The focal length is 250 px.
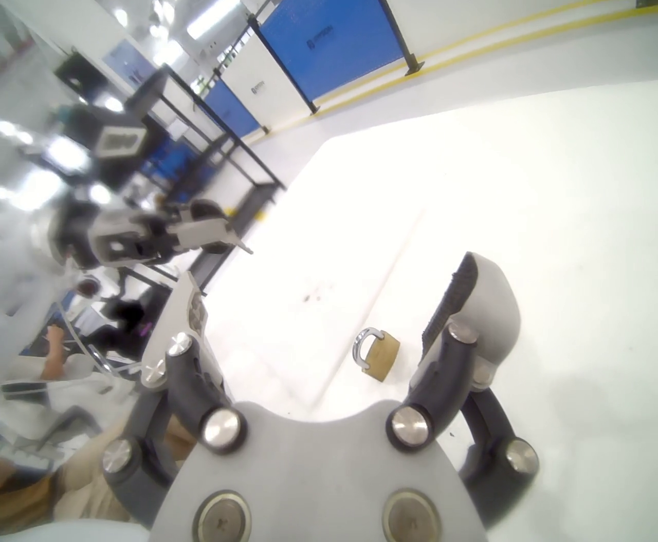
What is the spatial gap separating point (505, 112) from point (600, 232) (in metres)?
0.23

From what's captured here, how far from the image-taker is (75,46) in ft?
8.21

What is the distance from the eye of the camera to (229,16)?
321.4 cm

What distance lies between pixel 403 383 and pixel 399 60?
8.457ft

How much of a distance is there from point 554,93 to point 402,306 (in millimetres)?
342

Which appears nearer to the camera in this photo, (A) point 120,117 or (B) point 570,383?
(B) point 570,383

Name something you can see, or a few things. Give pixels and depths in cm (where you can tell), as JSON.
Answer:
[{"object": "padlock", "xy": [378, 354], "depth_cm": 24.2}, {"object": "thin metal key", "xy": [243, 249]}]

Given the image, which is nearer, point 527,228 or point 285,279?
point 527,228

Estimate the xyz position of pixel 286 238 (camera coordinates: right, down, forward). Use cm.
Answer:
(-9.1, -4.3, 53.4)

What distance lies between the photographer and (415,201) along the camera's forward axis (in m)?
0.35

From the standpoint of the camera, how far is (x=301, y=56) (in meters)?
2.33

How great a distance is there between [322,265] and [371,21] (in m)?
2.36

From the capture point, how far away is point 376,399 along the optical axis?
0.24m

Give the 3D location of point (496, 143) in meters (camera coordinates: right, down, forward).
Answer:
(0.219, -0.150, 0.316)

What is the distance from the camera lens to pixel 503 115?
1.098ft

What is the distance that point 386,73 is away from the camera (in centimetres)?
215.6

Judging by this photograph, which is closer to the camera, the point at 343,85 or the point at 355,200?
the point at 355,200

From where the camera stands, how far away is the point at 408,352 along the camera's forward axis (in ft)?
0.81
